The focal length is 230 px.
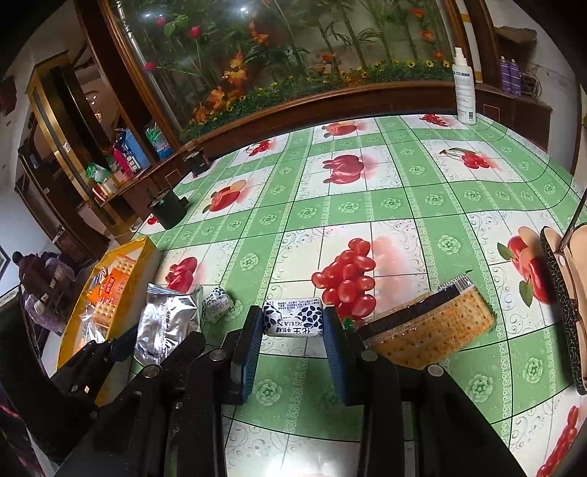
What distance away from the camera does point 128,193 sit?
52.37 inches

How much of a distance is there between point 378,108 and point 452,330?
118.7 cm

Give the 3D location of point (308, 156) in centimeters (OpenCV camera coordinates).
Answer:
(3.4, -17.6, 38.0)

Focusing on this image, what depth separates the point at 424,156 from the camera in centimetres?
26.9

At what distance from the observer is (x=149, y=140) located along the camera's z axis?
1184 mm

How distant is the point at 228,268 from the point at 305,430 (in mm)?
185

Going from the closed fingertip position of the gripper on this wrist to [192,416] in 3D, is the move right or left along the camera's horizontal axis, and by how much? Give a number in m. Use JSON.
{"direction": "left", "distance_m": 0.028}

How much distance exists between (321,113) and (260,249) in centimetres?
105.9

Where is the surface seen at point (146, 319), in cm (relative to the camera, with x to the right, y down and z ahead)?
(-12.3, 5.7, 15.9)

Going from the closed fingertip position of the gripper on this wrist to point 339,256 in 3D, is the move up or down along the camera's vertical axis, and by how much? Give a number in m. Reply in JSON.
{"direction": "up", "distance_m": 0.034}

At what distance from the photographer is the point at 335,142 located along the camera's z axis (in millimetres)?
388

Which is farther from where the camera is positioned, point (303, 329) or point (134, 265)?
point (134, 265)

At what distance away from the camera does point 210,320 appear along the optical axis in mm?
201

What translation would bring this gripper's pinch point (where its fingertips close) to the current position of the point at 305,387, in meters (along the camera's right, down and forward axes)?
(0.009, 0.056, 0.007)

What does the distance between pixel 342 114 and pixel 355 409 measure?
1.218 m

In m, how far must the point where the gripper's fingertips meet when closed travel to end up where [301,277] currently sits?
0.077

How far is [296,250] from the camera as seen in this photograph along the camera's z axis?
23.0 centimetres

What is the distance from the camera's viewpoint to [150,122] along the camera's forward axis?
43.69 inches

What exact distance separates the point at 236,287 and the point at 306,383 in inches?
4.80

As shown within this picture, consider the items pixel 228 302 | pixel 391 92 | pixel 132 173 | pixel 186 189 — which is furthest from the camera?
pixel 132 173

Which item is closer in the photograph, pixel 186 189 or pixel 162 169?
pixel 186 189

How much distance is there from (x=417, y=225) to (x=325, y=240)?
3.74 inches

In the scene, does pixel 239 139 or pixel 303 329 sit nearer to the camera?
pixel 303 329

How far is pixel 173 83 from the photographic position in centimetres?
95.0

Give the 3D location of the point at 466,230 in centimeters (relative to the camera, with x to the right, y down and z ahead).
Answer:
(17.1, -2.2, 16.8)

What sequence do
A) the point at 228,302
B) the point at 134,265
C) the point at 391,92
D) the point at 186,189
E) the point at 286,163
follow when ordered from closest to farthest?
the point at 228,302 → the point at 134,265 → the point at 286,163 → the point at 186,189 → the point at 391,92

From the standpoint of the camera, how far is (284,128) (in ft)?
3.571
